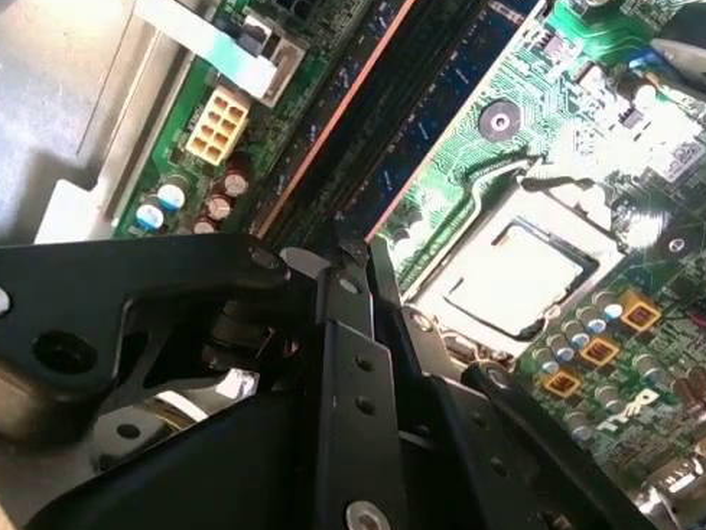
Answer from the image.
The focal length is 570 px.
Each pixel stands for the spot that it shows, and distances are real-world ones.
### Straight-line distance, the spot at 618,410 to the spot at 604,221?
8.5 cm

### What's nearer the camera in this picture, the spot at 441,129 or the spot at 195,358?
the spot at 195,358

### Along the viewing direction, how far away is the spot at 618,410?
22.3 cm

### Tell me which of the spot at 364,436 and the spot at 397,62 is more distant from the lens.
the spot at 397,62

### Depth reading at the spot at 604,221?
18.0 cm

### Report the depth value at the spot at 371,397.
8.5 cm

